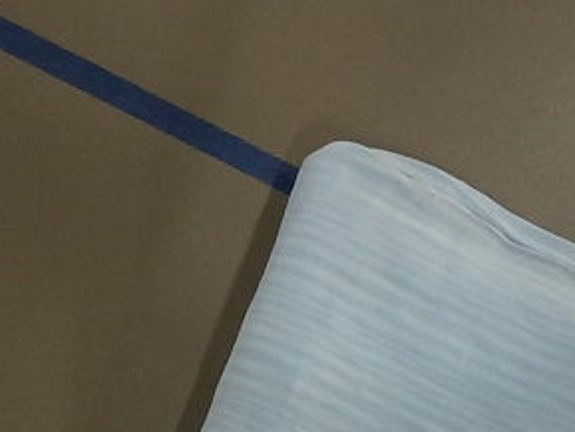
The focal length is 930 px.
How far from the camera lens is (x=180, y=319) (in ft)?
0.955

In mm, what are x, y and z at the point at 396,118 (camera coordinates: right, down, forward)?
(37, -33, 319)

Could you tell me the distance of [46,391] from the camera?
27.9 cm

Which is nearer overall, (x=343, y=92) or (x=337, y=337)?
(x=337, y=337)

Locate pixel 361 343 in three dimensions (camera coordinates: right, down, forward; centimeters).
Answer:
(2.4, 4.1, 29.7)

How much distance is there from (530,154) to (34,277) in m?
0.172

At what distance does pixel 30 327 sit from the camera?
0.282 meters

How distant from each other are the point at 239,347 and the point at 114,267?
4.7 cm

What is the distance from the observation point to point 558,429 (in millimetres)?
303

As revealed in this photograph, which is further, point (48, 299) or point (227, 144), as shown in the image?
point (227, 144)

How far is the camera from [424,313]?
303mm

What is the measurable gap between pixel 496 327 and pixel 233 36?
5.14 inches

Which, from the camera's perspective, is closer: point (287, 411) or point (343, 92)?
point (287, 411)

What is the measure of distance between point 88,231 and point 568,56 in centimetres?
17.9

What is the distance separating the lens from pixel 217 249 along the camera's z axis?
29.8cm

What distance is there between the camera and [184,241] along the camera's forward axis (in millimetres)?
297

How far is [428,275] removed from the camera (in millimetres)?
306

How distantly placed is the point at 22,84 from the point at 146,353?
3.70 inches

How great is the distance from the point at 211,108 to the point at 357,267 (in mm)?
71

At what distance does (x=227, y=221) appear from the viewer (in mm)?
301

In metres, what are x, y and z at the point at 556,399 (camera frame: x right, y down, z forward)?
(0.090, 0.061, 0.305)
